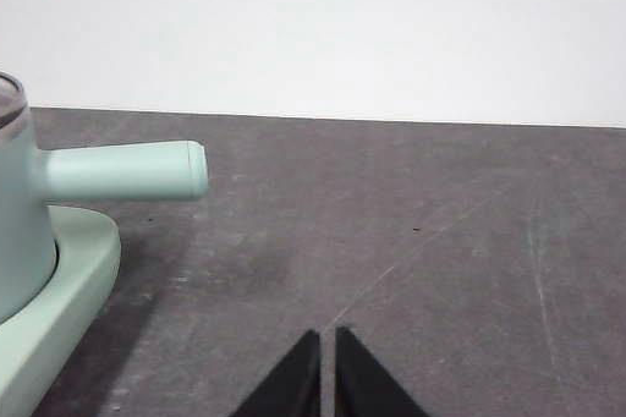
Can you estimate how wide the pot handle at (148, 169) actually is?
Roughly 27mm.

the depth at the pot handle at (148, 169)?
Around 278mm.

